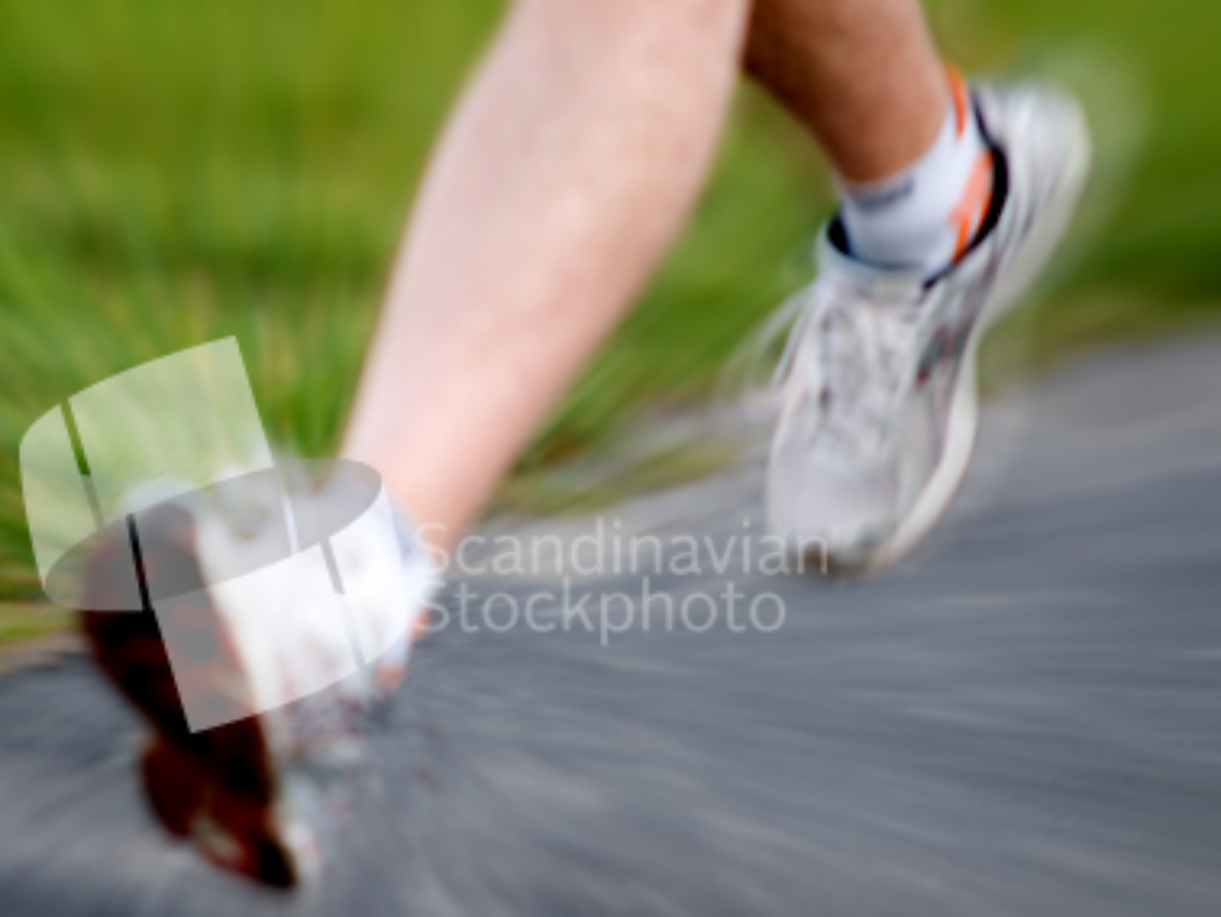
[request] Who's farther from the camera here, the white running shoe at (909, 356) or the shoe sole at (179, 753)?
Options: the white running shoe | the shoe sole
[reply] the white running shoe
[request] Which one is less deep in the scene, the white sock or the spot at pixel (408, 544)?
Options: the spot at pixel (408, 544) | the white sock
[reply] the spot at pixel (408, 544)
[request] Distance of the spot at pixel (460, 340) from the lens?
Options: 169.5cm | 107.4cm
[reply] 107.4cm
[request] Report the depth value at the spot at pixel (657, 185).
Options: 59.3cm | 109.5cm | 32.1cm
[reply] 109.5cm
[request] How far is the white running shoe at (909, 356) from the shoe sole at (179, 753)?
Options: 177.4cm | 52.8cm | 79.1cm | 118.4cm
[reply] 52.8cm
